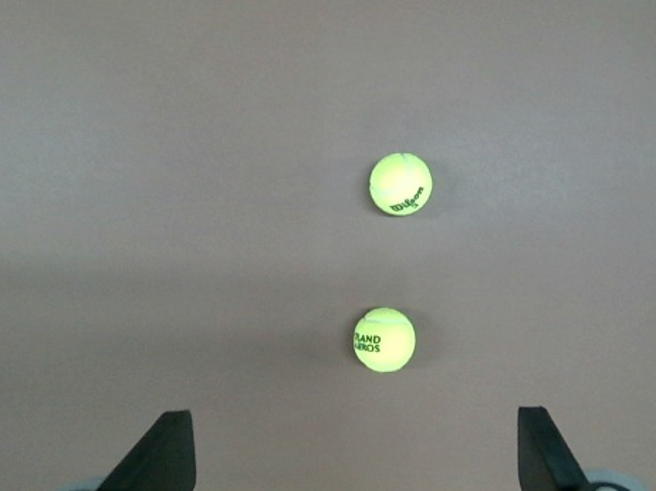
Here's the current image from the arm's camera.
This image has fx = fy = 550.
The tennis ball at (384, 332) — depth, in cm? approx. 58.0 cm
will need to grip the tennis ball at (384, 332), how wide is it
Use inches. approx. 2.6 in
